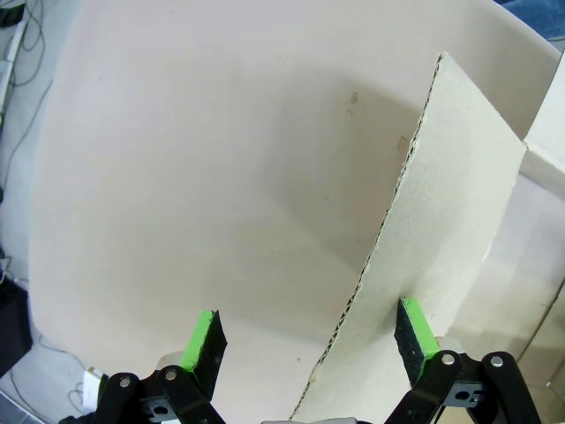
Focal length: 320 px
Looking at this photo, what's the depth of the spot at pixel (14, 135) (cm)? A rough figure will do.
108cm

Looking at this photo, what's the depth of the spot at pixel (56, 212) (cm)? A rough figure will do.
31cm

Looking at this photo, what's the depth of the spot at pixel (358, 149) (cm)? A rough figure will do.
27cm

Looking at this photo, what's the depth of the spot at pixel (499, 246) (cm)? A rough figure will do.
28cm

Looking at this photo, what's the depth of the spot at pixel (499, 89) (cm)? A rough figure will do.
25cm

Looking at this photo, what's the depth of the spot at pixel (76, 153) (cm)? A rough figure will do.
29cm

